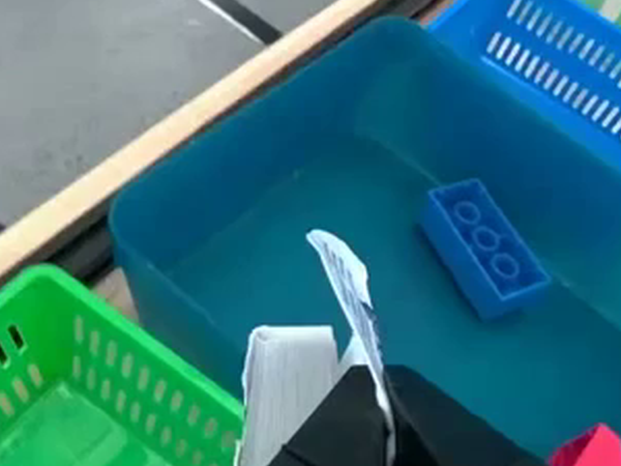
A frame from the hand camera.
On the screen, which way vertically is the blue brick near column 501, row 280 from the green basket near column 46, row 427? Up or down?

Up

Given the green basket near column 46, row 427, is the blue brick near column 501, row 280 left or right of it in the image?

Right

